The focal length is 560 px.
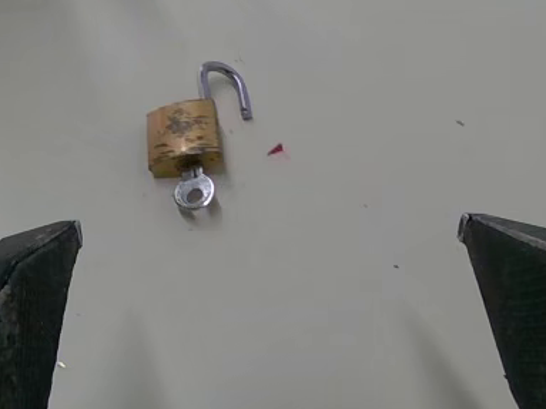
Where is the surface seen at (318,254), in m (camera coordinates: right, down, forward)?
(0.013, 0.015, 0.174)

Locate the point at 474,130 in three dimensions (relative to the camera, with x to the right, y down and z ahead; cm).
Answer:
(7.3, -2.7, 21.1)

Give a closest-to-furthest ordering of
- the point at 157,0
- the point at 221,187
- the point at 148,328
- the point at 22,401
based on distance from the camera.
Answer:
1. the point at 22,401
2. the point at 148,328
3. the point at 221,187
4. the point at 157,0

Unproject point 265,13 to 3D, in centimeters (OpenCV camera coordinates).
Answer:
(-0.3, -8.1, 23.7)

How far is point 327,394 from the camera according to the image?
14.7cm

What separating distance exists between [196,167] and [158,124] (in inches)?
0.78

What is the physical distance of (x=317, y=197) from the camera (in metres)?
0.186

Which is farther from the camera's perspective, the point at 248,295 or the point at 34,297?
the point at 248,295

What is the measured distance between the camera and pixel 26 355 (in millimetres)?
74

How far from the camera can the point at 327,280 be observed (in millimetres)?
168

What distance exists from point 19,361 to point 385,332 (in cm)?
10.9

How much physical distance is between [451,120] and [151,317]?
0.131 m

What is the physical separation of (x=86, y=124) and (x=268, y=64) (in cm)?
7.4

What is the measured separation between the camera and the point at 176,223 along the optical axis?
0.570 feet

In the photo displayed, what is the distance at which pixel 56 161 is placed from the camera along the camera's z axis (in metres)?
0.181

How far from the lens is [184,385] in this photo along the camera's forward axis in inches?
5.70

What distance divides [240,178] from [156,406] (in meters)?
0.078

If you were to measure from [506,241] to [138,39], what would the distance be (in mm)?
172

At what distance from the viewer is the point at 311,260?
172 millimetres

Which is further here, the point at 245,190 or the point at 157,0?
the point at 157,0

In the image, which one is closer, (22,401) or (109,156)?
(22,401)

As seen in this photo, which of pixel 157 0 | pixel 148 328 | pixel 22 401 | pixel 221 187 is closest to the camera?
pixel 22 401

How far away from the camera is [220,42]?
224 mm
